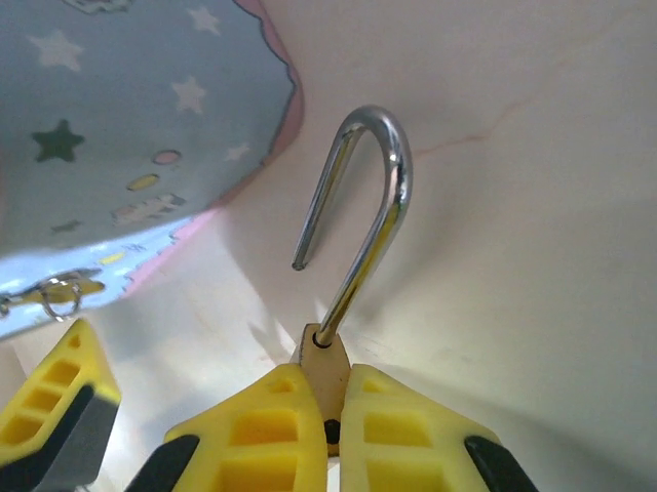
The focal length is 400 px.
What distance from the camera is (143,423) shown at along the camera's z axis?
0.826 feet

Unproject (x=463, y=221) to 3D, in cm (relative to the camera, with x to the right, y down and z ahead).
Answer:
(2.6, -0.4, 7.5)

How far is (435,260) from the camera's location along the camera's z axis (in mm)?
81

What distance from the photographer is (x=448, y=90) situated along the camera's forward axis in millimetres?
69

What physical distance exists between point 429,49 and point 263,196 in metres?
0.06

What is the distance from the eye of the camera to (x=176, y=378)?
0.631 ft

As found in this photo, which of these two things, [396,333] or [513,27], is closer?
[513,27]

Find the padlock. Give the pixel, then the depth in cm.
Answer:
[326,359], 9.2 cm

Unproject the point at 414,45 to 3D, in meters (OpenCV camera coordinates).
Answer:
(0.016, -0.035, 0.071)

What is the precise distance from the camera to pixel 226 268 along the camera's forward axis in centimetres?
13.4

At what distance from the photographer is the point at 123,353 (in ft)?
0.77

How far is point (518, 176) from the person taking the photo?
66 millimetres

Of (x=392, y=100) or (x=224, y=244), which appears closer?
(x=392, y=100)

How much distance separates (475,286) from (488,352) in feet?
0.04

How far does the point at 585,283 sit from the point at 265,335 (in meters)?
0.09

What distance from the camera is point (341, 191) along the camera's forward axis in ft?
0.30

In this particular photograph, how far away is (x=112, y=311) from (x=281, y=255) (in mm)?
162

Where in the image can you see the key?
(56, 295)

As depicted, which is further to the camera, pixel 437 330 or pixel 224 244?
pixel 224 244
